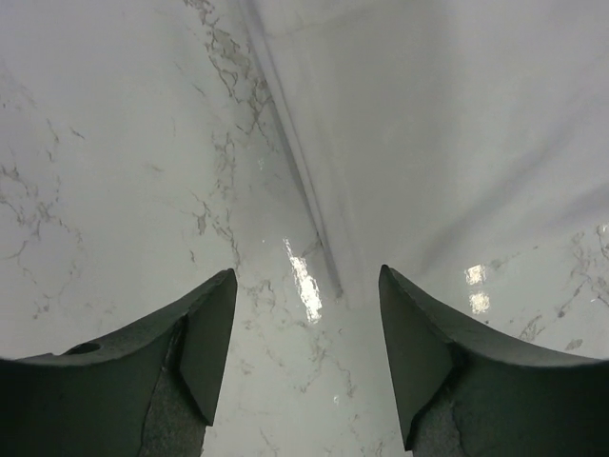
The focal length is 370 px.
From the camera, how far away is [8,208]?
0.217m

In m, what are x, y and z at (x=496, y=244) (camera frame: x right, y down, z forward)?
(0.108, 0.008, 0.216)

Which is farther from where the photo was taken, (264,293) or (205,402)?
(264,293)

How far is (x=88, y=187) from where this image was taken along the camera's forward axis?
21.2cm

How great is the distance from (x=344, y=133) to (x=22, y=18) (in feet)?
0.575

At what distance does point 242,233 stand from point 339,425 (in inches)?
5.85

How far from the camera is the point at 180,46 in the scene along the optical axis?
0.191m

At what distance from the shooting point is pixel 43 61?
0.638 feet

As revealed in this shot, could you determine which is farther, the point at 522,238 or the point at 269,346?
the point at 269,346

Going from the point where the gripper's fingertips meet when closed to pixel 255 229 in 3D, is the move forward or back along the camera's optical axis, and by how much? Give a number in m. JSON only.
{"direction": "forward", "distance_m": 0.068}

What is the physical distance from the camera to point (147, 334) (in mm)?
82

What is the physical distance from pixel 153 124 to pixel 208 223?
0.202ft

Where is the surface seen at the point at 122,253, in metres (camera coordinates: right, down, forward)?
(-0.113, 0.014, 0.223)

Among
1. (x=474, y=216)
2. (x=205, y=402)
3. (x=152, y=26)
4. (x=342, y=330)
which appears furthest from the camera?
(x=342, y=330)

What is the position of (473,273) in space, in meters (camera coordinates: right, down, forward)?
(0.097, 0.026, 0.221)

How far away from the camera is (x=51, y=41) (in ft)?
0.629

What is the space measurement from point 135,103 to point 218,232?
3.26 inches

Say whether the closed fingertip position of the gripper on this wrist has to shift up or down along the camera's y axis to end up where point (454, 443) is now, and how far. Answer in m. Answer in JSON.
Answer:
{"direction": "down", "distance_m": 0.025}

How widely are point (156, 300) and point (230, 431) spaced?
108mm

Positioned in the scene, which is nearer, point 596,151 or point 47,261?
point 596,151

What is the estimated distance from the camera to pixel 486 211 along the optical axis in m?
0.211

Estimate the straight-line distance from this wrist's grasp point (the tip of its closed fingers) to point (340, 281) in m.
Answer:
0.079

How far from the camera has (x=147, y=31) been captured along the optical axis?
0.622 feet

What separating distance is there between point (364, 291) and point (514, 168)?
109mm

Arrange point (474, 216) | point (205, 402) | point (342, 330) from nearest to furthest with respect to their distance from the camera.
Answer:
point (205, 402) < point (474, 216) < point (342, 330)

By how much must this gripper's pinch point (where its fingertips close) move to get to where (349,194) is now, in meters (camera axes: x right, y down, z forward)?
(0.024, -0.038, 0.061)

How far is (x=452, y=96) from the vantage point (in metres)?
0.195
